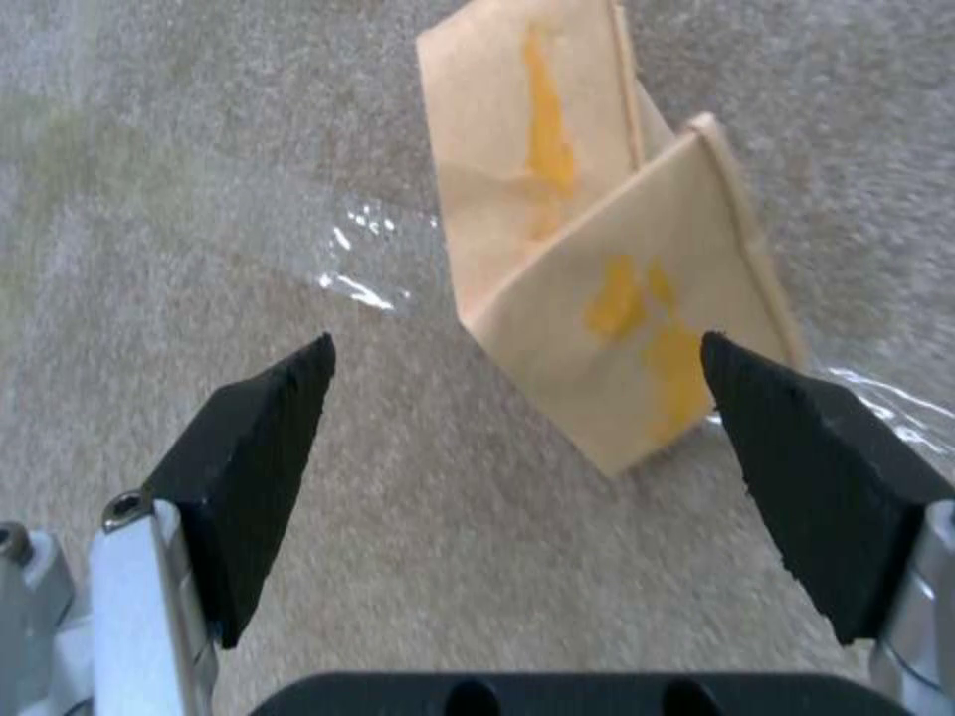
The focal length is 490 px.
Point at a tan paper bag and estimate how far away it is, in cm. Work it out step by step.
Position in the image: (598, 278)
Opposite edges: (451, 273), (734, 162)
Size in pixels = √((734 − 451)² + (273 − 162)²) = 304 px
True size ≈ 8.6 cm
Distance = focal length × true size / size in pixels = 490 × 8.6 / 304 = 13.9 cm
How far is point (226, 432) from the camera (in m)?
0.087
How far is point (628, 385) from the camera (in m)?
0.158
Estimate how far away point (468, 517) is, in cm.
22.5
